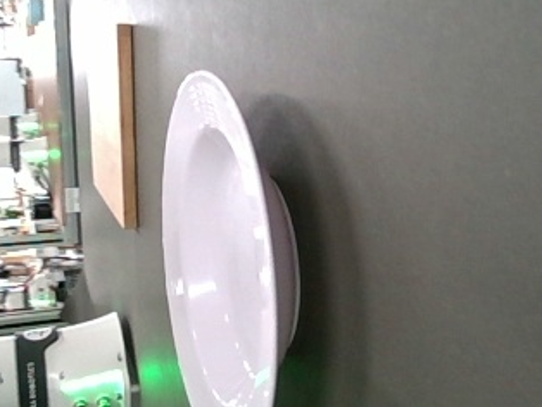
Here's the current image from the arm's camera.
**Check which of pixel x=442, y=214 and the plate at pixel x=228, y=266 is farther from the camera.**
the plate at pixel x=228, y=266

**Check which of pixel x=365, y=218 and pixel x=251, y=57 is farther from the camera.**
pixel x=251, y=57

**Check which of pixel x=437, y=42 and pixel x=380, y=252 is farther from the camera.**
pixel x=380, y=252

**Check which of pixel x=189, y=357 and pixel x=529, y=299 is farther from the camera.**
pixel x=189, y=357

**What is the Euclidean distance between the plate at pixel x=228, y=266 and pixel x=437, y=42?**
approx. 228 millimetres

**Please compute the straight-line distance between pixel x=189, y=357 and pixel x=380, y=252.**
approx. 220 millimetres

